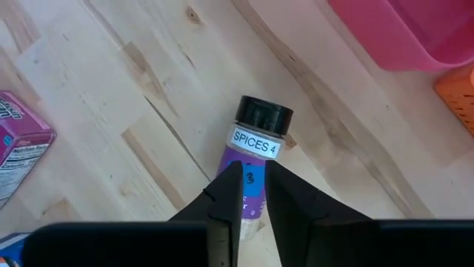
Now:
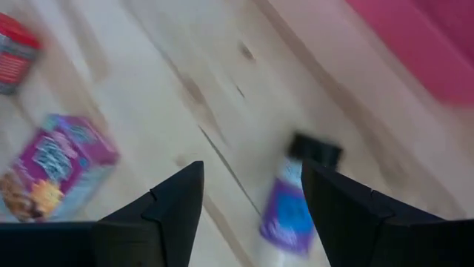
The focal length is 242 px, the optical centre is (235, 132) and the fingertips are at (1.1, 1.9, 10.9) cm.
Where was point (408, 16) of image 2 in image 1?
out of view
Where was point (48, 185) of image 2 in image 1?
out of view
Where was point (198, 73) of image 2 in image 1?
[140, 38]
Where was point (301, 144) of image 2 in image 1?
[251, 109]
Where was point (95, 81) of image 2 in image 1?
[21, 51]
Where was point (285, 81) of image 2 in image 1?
[234, 46]
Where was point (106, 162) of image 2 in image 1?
[39, 139]
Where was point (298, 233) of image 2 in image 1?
[249, 199]
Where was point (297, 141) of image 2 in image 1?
[246, 105]
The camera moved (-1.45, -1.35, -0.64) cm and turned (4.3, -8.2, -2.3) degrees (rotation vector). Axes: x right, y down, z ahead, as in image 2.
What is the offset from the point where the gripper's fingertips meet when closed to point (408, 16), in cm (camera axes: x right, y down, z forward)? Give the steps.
Match in image 1: out of view, so can't triangulate
Depth ~ 16.1 cm
Right of the camera ~ 11.7 cm
Down from the camera ~ -7.8 cm
From the fingertips = (right, down, depth) - fingertips = (11.7, -7.8, 16.1) - (1.1, 1.9, 10.9) = (10.6, -9.7, 5.2) cm
Between the fingers? no
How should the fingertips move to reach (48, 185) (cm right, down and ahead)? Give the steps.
Match in image 1: out of view, so can't triangulate
Depth ~ 24.3 cm
Right of the camera ~ -19.1 cm
Down from the camera ~ 5.3 cm
From the fingertips = (right, down, depth) - fingertips = (-19.1, 5.3, 24.3) - (1.1, 1.9, 10.9) = (-20.2, 3.4, 13.4) cm
Between the fingers? no
